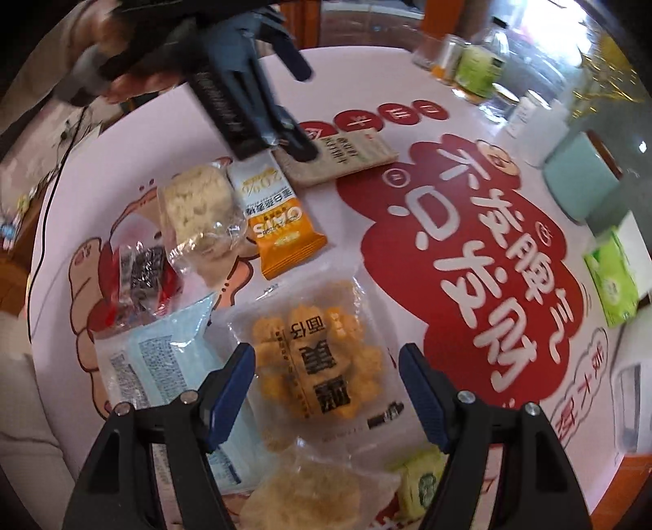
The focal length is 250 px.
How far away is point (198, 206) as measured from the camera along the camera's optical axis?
16.7 cm

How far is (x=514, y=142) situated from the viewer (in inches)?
11.06

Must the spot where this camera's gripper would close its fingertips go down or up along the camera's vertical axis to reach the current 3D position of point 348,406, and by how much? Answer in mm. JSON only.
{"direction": "down", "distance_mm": 28}

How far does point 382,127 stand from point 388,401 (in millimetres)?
284

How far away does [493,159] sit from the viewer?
25.6cm

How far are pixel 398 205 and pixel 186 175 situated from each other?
193 mm

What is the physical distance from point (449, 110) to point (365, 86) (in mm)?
136

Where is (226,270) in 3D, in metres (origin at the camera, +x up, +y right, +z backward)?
(0.008, -0.078, -0.184)

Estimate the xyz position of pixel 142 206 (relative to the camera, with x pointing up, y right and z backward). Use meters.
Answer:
(0.078, -0.195, -0.202)

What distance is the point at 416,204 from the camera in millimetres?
215

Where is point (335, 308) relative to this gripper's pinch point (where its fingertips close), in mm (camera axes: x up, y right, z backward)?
(21, 4, -11)

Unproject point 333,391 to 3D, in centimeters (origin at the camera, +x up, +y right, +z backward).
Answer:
(-5.7, 0.4, -12.0)

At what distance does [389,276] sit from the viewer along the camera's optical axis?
19.0 cm

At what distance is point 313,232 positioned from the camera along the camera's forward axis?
17.6 cm

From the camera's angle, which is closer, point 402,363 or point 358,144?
point 402,363

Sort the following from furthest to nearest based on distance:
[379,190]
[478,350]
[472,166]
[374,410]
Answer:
[472,166] → [379,190] → [478,350] → [374,410]

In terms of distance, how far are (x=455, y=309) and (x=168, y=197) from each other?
259 millimetres

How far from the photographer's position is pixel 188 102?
10.53 inches

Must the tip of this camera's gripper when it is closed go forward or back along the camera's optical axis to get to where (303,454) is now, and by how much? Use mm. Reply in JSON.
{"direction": "back", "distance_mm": 34}

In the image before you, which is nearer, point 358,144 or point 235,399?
point 235,399

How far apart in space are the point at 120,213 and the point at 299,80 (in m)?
0.23

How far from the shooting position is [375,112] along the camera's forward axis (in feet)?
0.86

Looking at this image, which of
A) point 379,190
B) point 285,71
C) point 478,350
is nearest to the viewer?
point 478,350

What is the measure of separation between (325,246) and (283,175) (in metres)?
0.07

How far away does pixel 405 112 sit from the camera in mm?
270

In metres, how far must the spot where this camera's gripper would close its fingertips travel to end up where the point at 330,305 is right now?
0.03

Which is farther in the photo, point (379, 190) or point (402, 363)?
point (379, 190)
